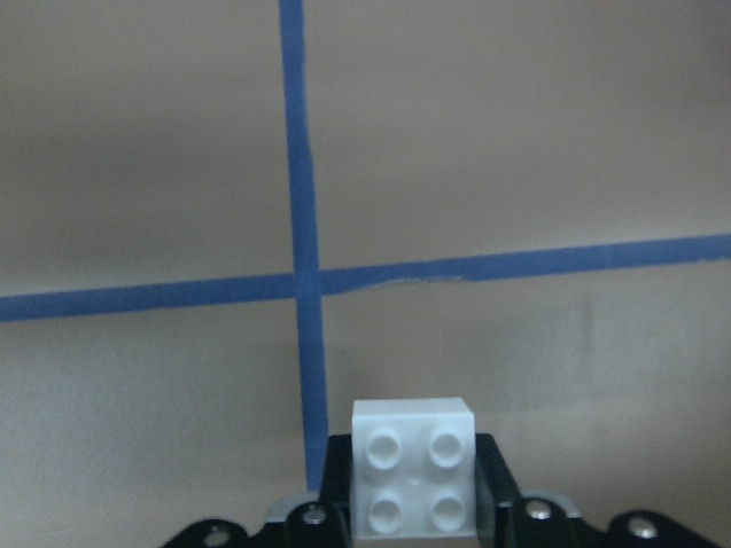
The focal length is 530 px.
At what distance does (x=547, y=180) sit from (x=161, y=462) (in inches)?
7.40

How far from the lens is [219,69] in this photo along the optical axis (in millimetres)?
212

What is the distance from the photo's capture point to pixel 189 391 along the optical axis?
0.680 feet

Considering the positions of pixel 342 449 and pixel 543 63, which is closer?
pixel 342 449

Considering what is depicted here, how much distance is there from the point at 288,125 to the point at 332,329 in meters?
0.083

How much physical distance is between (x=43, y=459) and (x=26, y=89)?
0.147 m

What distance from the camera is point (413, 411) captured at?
0.450 ft

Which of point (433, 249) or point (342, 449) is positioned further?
point (433, 249)

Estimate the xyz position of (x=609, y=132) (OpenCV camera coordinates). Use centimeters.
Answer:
(9.8, -5.7, 21.2)

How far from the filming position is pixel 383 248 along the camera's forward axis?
209 millimetres

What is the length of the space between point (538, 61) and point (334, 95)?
0.084 m

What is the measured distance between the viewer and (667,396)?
8.18 inches

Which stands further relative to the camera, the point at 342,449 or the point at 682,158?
the point at 682,158

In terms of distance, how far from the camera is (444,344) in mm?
207

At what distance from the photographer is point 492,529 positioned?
4.80 inches

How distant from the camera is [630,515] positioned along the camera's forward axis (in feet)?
0.352

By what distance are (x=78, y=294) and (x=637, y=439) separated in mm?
227

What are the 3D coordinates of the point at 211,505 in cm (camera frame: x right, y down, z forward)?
(-6.0, 9.0, 20.6)

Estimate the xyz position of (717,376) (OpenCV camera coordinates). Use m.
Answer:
(0.139, 0.041, 0.208)

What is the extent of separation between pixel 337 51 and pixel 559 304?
134 mm

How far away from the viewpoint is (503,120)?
0.212 meters
